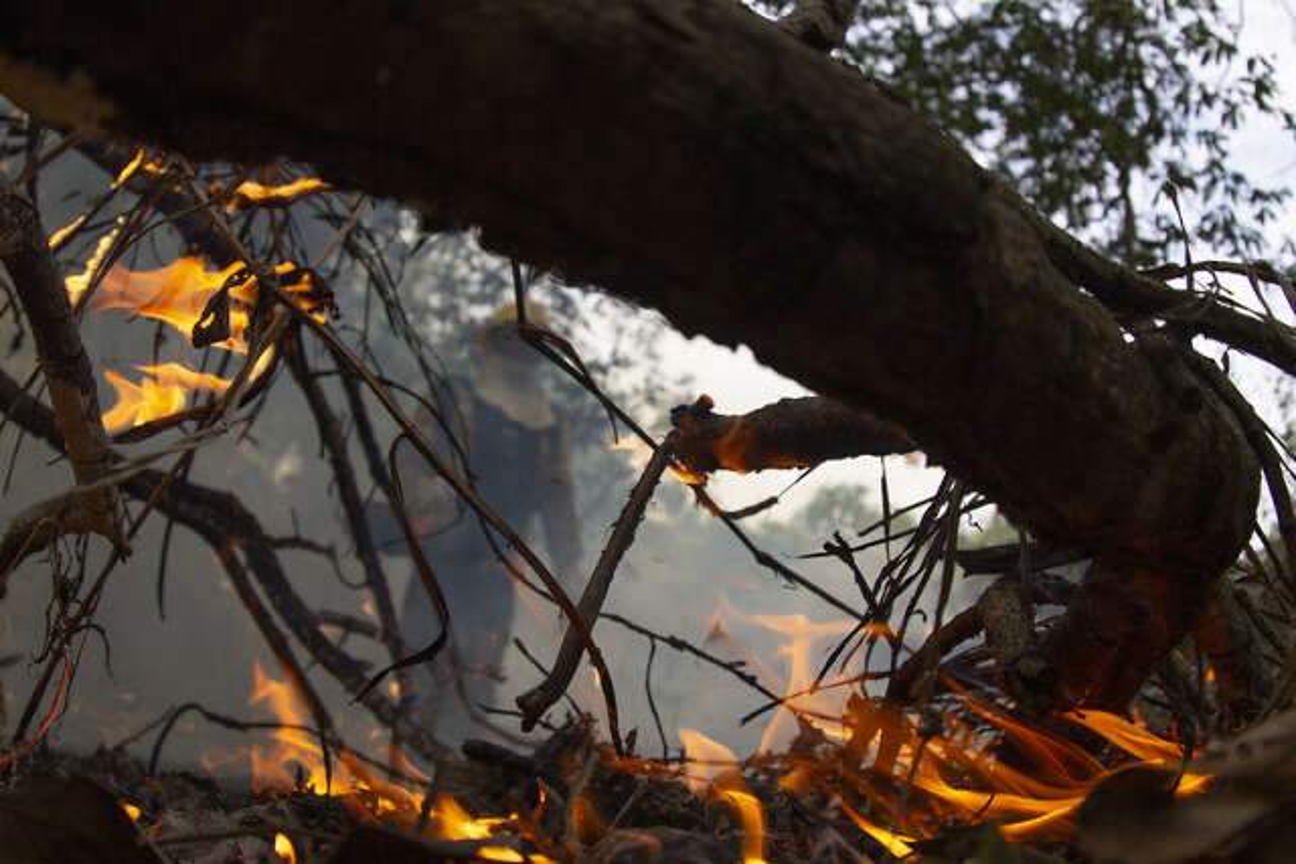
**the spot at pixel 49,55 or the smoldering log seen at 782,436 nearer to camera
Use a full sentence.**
Between the smoldering log seen at 782,436 and the spot at pixel 49,55, the nearer to the camera turns out to be the spot at pixel 49,55.

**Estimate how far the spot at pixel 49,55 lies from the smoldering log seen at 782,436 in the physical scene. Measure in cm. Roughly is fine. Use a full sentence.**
The vector from the smoldering log seen at 782,436 to the spot at pixel 49,55 has a length of 65 cm.

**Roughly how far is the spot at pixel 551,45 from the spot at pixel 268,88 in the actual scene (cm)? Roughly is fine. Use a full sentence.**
A string stretched from the spot at pixel 551,45 to the spot at pixel 268,88 would measure 13 cm.

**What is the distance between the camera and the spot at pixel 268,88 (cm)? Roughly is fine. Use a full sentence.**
From the lens, the spot at pixel 268,88 is about 63 cm away.

